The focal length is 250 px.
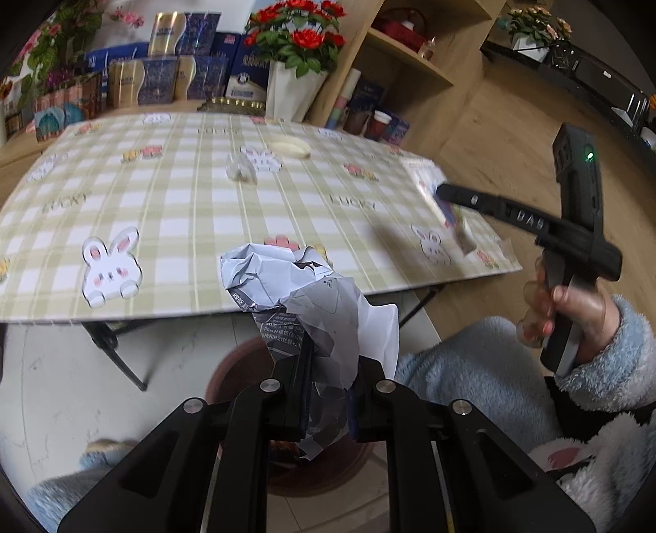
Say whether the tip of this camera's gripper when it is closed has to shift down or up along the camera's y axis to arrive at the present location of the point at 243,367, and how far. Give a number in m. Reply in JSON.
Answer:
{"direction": "down", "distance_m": 0.121}

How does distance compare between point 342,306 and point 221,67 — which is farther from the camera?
point 221,67

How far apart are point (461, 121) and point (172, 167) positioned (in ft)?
3.29

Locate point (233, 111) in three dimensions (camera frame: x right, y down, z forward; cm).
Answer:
(-27.9, -48.5, 61.2)

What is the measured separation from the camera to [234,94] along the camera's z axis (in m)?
0.69

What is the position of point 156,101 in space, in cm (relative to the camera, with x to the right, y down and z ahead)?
(-53.1, -53.7, 51.7)

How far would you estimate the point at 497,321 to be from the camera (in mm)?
365

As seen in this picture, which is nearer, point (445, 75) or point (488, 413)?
point (488, 413)

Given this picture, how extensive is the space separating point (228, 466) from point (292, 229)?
29.2cm

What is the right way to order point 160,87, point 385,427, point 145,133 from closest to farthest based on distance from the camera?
point 385,427
point 145,133
point 160,87

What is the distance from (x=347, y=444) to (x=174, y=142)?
62.0 centimetres

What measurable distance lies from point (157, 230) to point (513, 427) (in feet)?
1.62

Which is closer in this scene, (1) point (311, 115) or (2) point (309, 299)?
(2) point (309, 299)

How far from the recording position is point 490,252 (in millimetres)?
544

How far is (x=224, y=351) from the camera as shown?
2.140 feet

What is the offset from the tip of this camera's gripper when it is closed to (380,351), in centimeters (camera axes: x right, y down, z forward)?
(3.0, 0.9, 0.3)

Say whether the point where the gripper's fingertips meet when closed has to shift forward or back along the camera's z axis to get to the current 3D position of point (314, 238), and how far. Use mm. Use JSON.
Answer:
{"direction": "forward", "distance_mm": 190}

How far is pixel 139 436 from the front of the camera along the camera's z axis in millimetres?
399

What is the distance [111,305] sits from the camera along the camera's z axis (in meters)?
0.17

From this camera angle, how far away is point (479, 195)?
0.571 feet

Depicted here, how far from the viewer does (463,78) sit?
615mm

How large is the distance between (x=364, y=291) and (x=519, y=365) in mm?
270

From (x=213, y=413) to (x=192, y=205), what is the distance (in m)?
0.28

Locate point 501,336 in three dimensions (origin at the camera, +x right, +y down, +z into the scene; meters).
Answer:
(0.285, 0.104, 0.329)

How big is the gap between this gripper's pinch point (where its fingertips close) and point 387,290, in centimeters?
19.4

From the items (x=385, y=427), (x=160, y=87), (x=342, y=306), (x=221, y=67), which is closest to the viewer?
(x=385, y=427)

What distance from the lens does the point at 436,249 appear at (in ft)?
1.40
